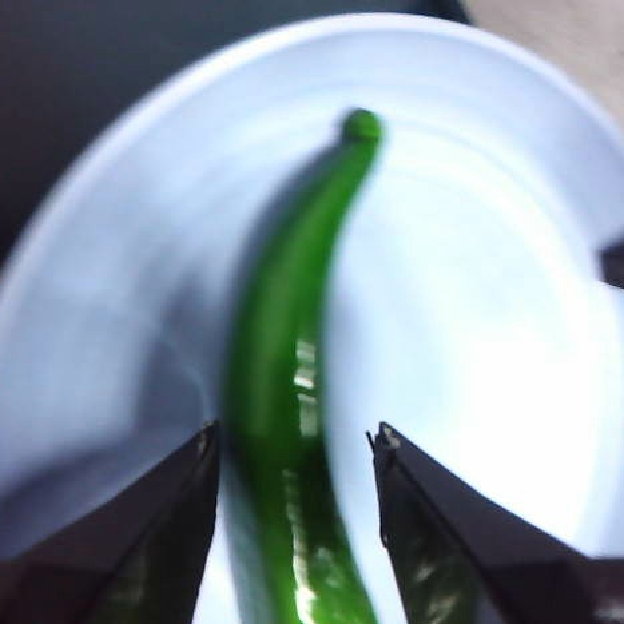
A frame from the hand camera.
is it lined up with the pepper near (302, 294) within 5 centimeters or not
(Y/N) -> Y
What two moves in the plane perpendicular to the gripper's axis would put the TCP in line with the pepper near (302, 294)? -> 0.1 centimeters right / 2.9 centimeters up
